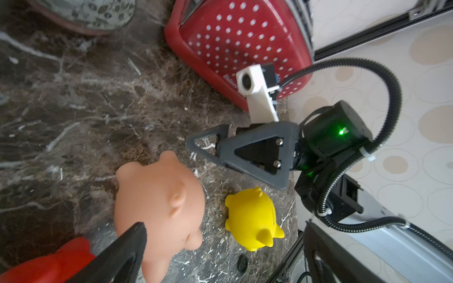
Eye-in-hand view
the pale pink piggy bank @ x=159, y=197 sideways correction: 2.6 in left
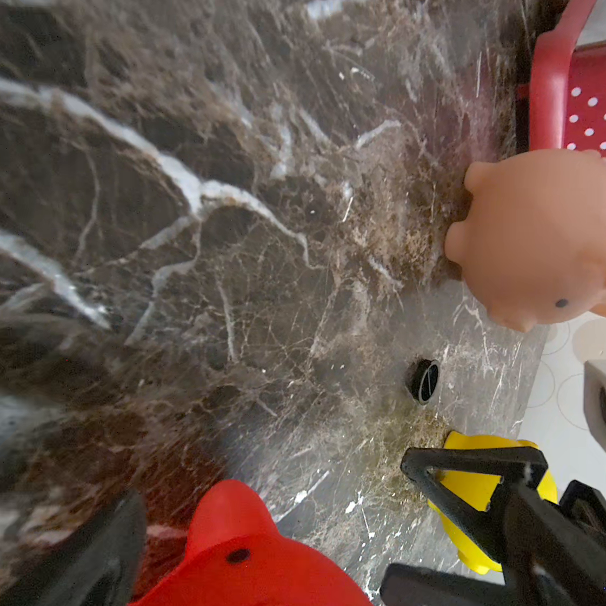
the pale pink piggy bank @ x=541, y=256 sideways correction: 5.4 in right
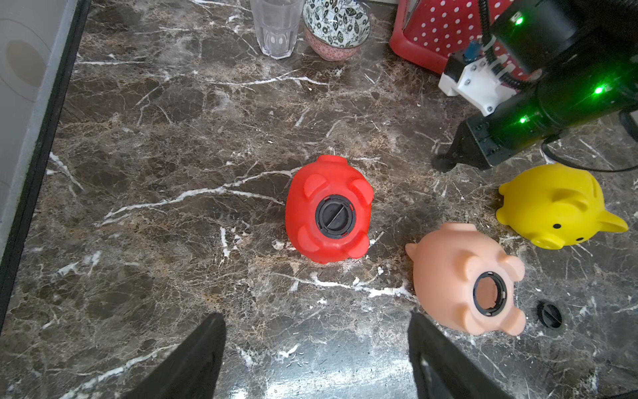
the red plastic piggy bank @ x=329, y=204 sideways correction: 0.5 in right
